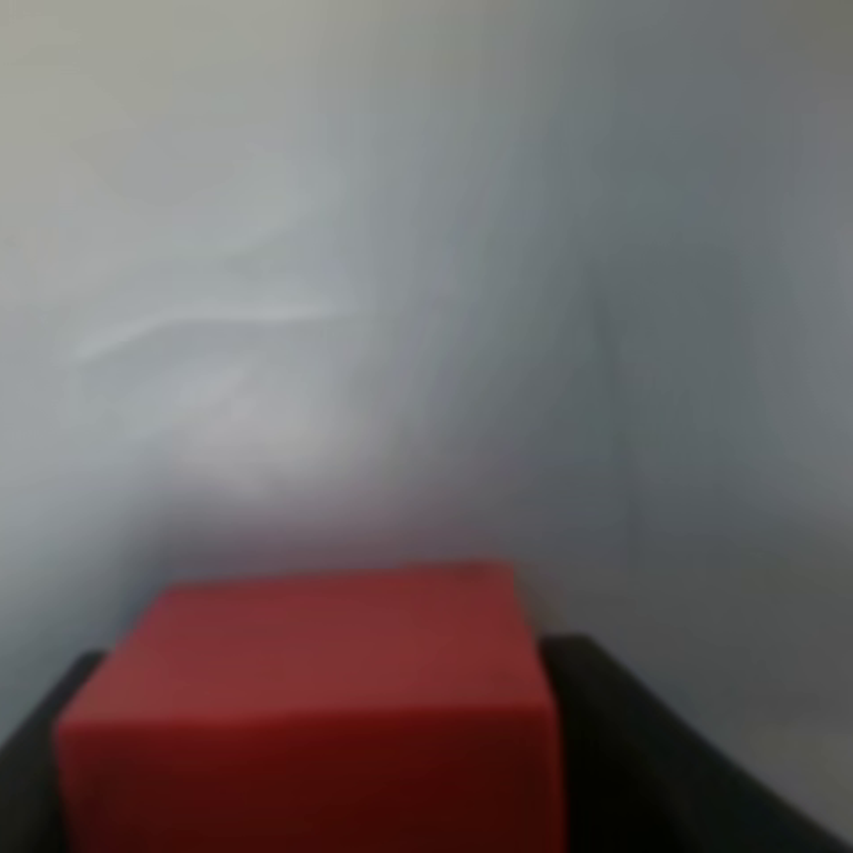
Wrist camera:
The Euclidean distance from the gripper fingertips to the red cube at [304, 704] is 2.1 centimeters.
